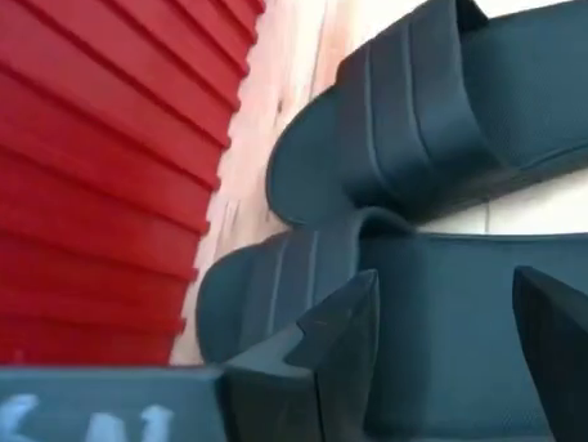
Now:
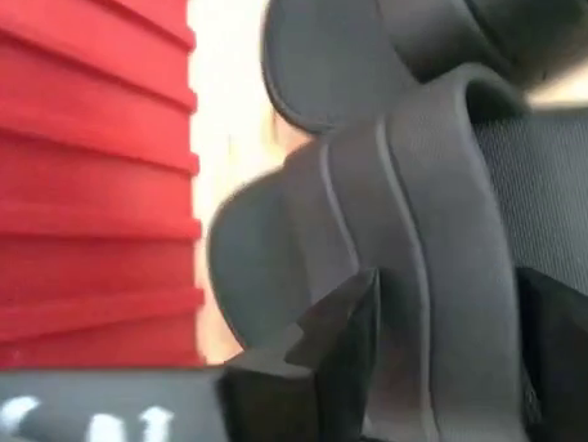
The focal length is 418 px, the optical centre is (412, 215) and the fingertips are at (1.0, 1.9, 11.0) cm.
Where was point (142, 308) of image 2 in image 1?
[140, 323]
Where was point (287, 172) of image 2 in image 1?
[261, 249]
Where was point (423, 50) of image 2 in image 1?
[358, 190]
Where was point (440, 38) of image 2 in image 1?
[365, 186]
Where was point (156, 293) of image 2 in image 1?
[152, 316]
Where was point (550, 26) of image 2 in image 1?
[427, 190]
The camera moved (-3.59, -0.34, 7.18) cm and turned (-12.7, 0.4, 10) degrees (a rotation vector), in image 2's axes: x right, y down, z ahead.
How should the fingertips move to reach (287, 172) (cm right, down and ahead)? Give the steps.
Same point in image 1: (261, 249)
Lens distortion: small
With the camera's turn undone = (261, 249) rotated by (12.7, -0.4, -10) degrees = (258, 183)
Shift in x = 258 − 287 = -29 px
Pixels from centre = 258 − 412 = -154 px
Depth = (focal length × move right − pixels from centre × move ahead) ÷ shift = (418 × (-3.59) − (-154) × 7.18) ÷ (-29) = (-1500.62 − (-1105.72)) ÷ (-29) = -394.9 ÷ (-29) = 13.6 cm
Right of the camera = (x − centre x) × depth ÷ focal length = (287 − 412) × 13.6 ÷ 418 = -4.1 cm
Down from the camera = (y − centre y) × depth ÷ focal length = (172 − 215) × 13.6 ÷ 418 = -1.4 cm
Offset = (right, down, depth) − fingertips = (-4.1, -1.4, 13.6) − (1.0, 1.9, 11.0) = (-5.1, -3.3, 2.6) cm
If I closed now, would that point be between the fingertips? no
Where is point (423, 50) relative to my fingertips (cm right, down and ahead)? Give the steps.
Same point in image 1: (358, 190)
Lens distortion: small
With the camera's turn undone = (358, 190) rotated by (12.7, -0.4, -10) degrees = (341, 105)
Shift in x = 341 − 423 = -82 px
Pixels from centre = 341 − 412 = -71 px
Depth = (focal length × move right − pixels from centre × move ahead) ÷ shift = (418 × (-3.59) − (-71) × 7.18) ÷ (-82) = (-1500.62 − (-509.78)) ÷ (-82) = -990.84 ÷ (-82) = 12.1 cm
Right of the camera = (x − centre x) × depth ÷ focal length = (423 − 412) × 12.1 ÷ 418 = 0.3 cm
Down from the camera = (y − centre y) × depth ÷ focal length = (50 − 215) × 12.1 ÷ 418 = -4.8 cm
Offset = (right, down, depth) − fingertips = (0.3, -4.8, 12.1) − (1.0, 1.9, 11.0) = (-0.7, -6.7, 1.1) cm
If I closed now, would that point be between the fingertips? no
